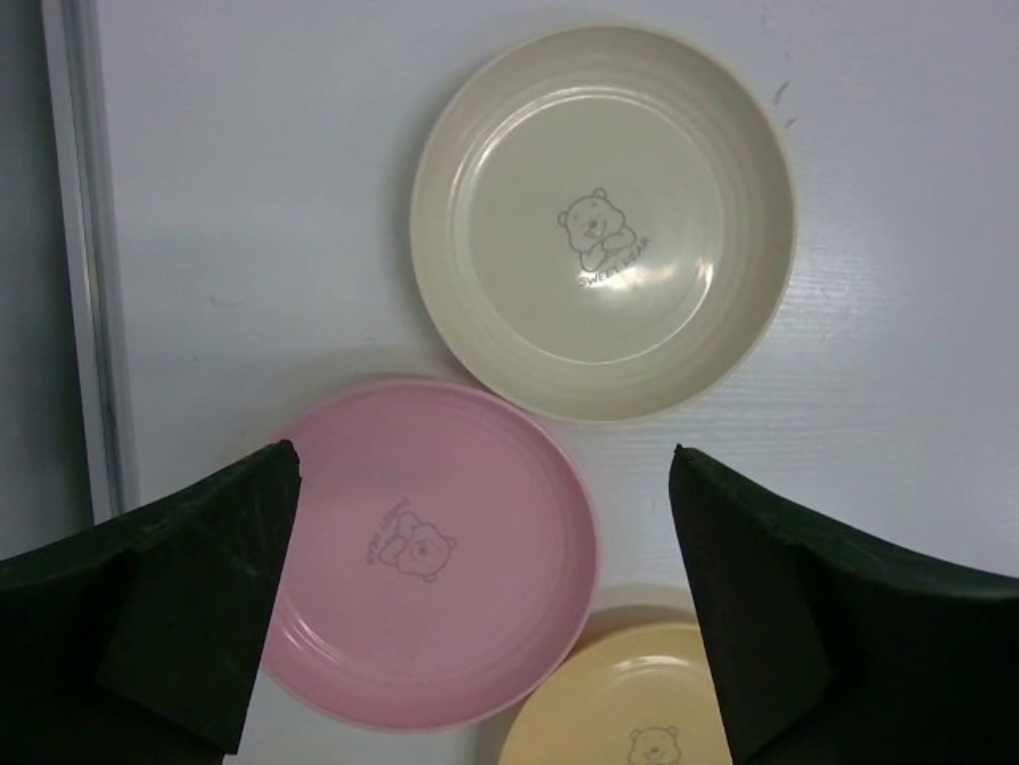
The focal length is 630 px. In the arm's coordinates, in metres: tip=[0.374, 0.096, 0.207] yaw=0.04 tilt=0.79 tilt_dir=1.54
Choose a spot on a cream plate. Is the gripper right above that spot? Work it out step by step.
Cream plate: at (602, 211)
Where the gripper would land: (476, 390)
Offset right in the image ≈ 0.068 m
Offset up in the image ≈ 0.094 m
Image right, in the arm's axes = (cos(yaw), sin(yaw)) = (cos(0.04), sin(0.04)) = (0.999, 0.040)
Image up, in the arm's axes = (-sin(yaw), cos(yaw)) = (-0.040, 0.999)
Move = offset right · image right + offset up · image up = 0.068 · (0.999, 0.040) + 0.094 · (-0.040, 0.999) = (0.064, 0.097) m
Goal = tip + move = (0.374, 0.096) + (0.064, 0.097) = (0.438, 0.193) m
Length of the move = √(0.064² + 0.097²) = 0.116 m
Lined up (within 0.02 m)? 0.116 ≥ 0.02, so no
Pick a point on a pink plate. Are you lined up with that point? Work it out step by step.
Pink plate: at (437, 588)
Where the gripper would land: (476, 390)
Offset right in the image ≈ -0.023 m
Offset up in the image ≈ -0.115 m
Image right, in the arm's axes = (cos(yaw), sin(yaw)) = (cos(0.04), sin(0.04)) = (0.999, 0.040)
Image up, in the arm's axes = (-sin(yaw), cos(yaw)) = (-0.040, 0.999)
Move = offset right · image right + offset up · image up = -0.023 · (0.999, 0.040) + (-0.115) · (-0.040, 0.999) = (-0.018, -0.116) m
Goal = tip + move = (0.374, 0.096) + (-0.018, -0.116) = (0.356, -0.020) m
Length of the move = √((-0.018)² + (-0.116)²) = 0.117 m
Lined up (within 0.02 m)? 0.117 ≥ 0.02, so no
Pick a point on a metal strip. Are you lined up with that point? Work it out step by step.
Metal strip: at (97, 222)
Where the gripper would land: (476, 390)
Offset right in the image ≈ -0.193 m
Offset up in the image ≈ 0.088 m
Image right, in the arm's axes = (cos(yaw), sin(yaw)) = (cos(0.04), sin(0.04)) = (0.999, 0.040)
Image up, in the arm's axes = (-sin(yaw), cos(yaw)) = (-0.040, 0.999)
Move = offset right · image right + offset up · image up = -0.193 · (0.999, 0.040) + 0.088 · (-0.040, 0.999) = (-0.196, 0.080) m
Goal = tip + move = (0.374, 0.096) + (-0.196, 0.080) = (0.178, 0.176) m
Length of the move = √((-0.196)² + 0.080²) = 0.212 m
Lined up (within 0.02 m)? 0.212 ≥ 0.02, so no
